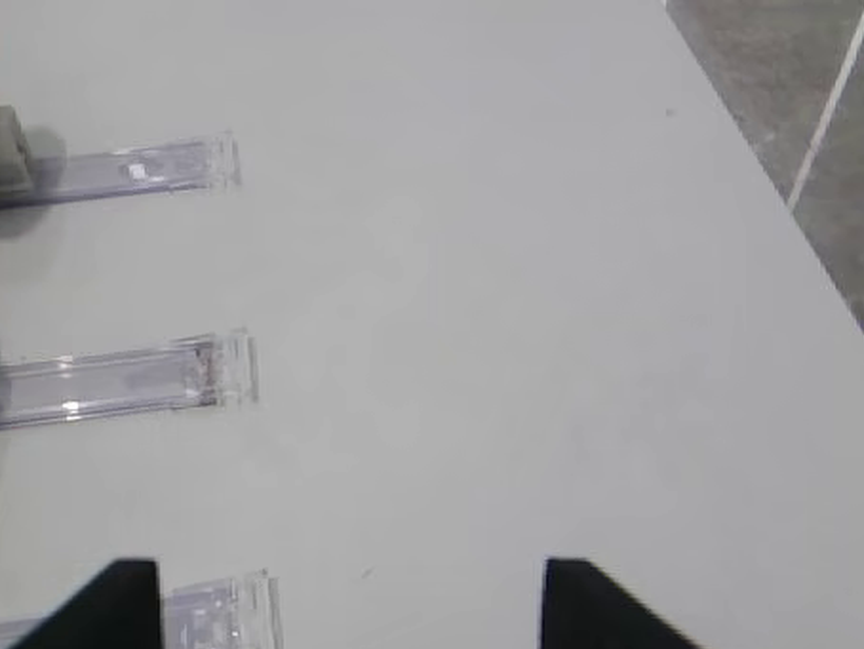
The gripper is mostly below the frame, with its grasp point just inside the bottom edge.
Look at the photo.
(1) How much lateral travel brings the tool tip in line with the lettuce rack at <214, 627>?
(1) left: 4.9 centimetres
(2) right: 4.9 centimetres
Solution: 1
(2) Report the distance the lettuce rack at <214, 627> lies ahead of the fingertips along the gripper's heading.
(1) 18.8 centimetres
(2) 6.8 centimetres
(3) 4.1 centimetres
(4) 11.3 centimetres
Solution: 1
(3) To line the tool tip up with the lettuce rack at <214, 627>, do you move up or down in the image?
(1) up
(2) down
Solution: 2
